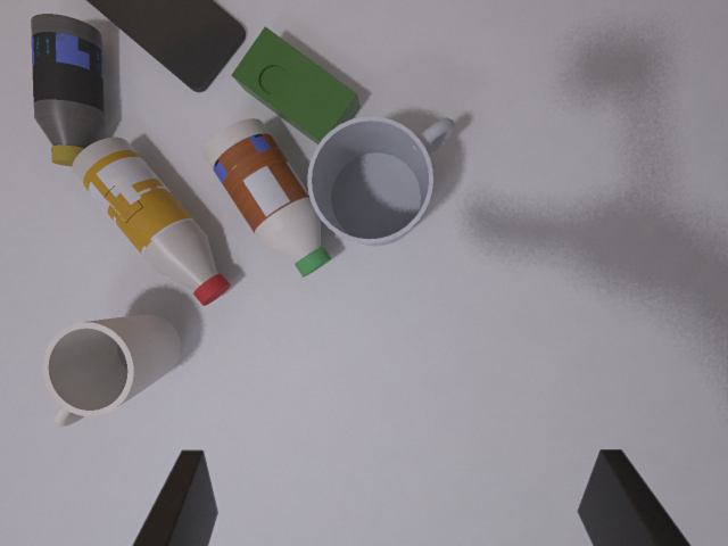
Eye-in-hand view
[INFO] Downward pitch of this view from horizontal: 85 deg
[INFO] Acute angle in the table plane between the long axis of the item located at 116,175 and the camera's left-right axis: 50 deg
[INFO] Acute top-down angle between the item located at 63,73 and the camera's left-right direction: 90 deg
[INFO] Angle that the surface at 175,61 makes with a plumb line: 90 deg
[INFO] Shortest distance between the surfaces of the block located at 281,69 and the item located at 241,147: 15mm
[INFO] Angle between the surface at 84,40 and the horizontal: 65 deg
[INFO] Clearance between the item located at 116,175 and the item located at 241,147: 40mm
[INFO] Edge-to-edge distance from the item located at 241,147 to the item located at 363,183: 6mm
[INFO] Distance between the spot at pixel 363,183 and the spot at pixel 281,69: 119mm
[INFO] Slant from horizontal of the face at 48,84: 2 deg
